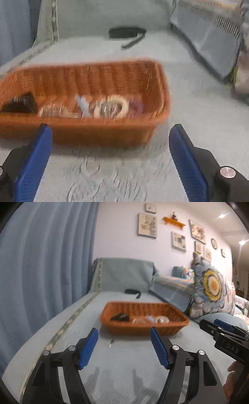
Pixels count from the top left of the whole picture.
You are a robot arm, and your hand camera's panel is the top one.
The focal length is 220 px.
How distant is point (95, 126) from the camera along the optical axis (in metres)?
0.24

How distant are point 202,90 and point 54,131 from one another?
31.0 centimetres

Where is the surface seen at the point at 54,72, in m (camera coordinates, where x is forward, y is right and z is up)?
(0.411, -0.136, 0.055)

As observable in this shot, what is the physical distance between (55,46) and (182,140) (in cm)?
96.8

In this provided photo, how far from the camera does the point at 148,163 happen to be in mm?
262

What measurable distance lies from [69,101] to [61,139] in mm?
118

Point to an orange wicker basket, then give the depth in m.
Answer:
(77,135), 0.270 m

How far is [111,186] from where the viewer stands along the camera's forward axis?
0.23m

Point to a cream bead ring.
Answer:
(113, 107)

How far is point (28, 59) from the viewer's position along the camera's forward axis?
30.37 inches

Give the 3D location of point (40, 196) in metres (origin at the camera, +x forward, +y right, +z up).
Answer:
(0.216, -0.091, -0.109)

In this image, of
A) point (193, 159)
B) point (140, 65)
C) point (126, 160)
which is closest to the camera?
point (193, 159)

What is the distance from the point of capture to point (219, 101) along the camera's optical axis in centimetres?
40.0

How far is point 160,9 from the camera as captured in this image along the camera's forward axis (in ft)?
3.50

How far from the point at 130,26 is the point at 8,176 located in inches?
43.53

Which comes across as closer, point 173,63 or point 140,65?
point 140,65

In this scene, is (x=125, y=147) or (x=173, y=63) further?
(x=173, y=63)

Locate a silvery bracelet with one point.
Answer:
[54, 110]

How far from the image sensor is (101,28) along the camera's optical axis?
3.624 ft

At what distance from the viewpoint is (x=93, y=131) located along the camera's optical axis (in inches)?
10.16
